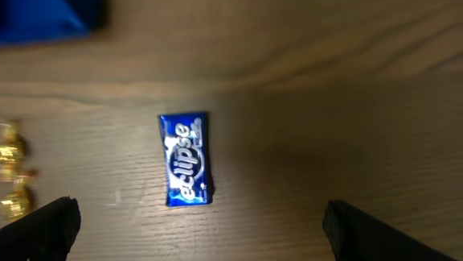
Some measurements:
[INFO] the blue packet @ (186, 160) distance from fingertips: 12 centimetres
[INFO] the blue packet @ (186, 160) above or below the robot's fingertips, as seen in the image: above
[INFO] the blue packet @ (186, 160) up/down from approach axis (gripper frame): down 6 centimetres
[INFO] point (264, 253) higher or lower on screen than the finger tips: lower
